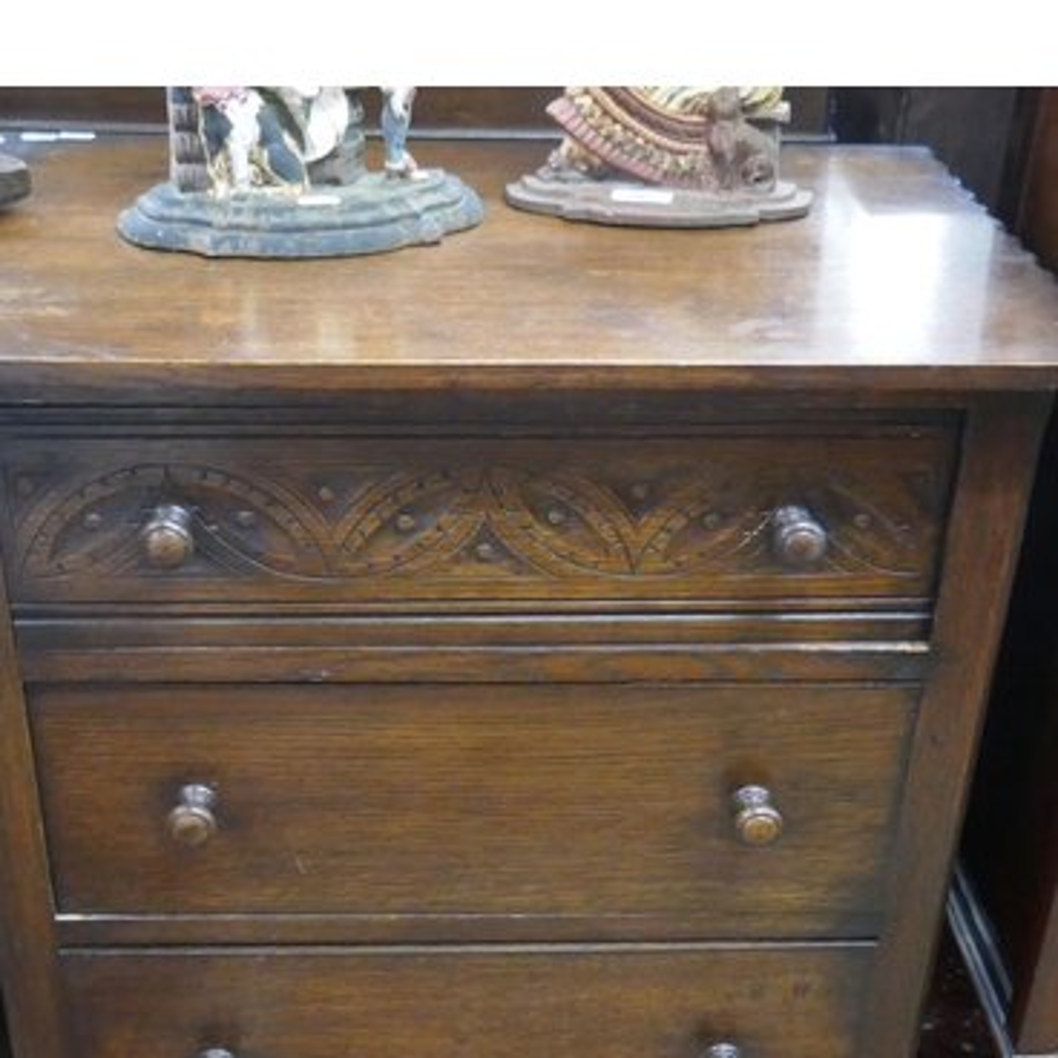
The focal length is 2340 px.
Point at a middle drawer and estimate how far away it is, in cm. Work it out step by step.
Position in the image: (478, 806)
Endpoints: (47, 797), (892, 815)
Size in the image = √((892 - 47)² + (815 - 797)²) = 845 px
Physical size ≈ 52.8 cm
Distance from the camera = focal length · physical size / size in the image = 2340 · 52.8 / 845 = 146.2 cm
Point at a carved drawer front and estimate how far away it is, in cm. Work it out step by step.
Position in the image: (472, 521)
Endpoints: (7, 521), (938, 521)
Size in the image = 938 - 7 = 931 px
Physical size ≈ 54.0 cm
Distance from the camera = focal length · physical size / size in the image = 2340 · 54.0 / 931 = 135.7 cm
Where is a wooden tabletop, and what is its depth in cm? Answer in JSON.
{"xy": [490, 300], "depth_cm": 135.9}
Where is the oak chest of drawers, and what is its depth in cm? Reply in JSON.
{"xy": [472, 682], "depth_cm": 141.2}
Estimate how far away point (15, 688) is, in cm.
140.2
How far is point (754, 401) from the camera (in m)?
1.32
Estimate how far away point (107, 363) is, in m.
1.27
